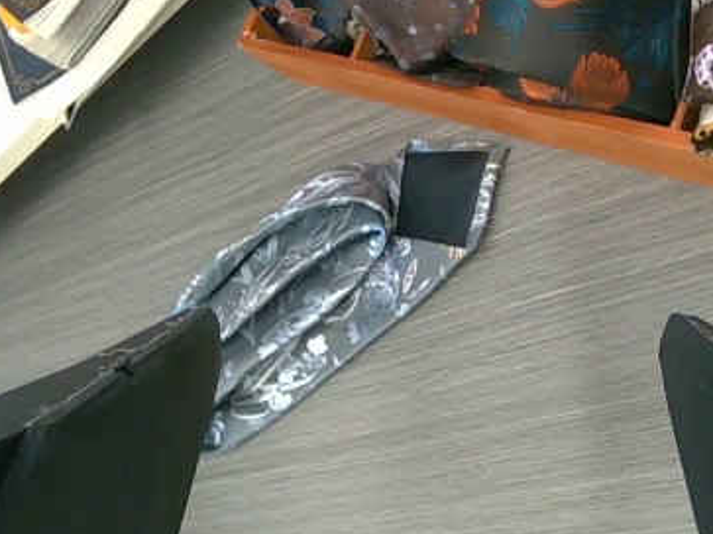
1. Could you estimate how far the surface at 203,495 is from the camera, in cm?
43.7 centimeters.
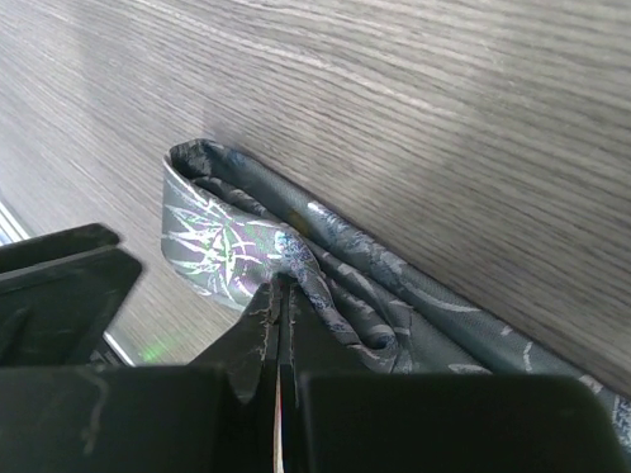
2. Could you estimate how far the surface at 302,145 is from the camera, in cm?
14.1 centimeters.
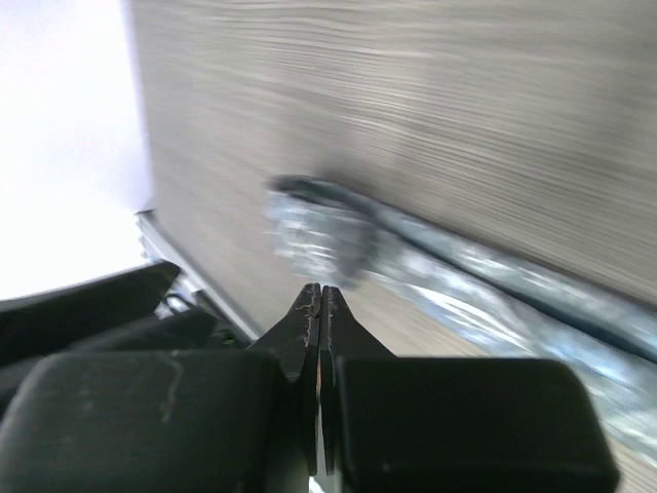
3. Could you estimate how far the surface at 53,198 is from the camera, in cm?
53.0 centimeters.
